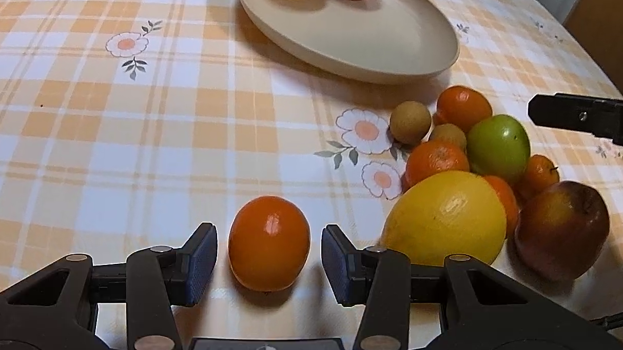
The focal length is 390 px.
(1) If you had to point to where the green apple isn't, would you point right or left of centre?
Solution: left
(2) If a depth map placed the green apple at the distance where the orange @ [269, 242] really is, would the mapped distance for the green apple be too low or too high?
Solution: too low
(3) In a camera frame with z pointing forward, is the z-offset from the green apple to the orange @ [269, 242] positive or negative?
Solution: negative
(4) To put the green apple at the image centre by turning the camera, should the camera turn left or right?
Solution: right
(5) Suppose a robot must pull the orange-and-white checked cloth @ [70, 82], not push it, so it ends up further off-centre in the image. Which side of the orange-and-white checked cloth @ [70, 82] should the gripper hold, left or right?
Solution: left
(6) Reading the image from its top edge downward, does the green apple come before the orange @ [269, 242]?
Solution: yes
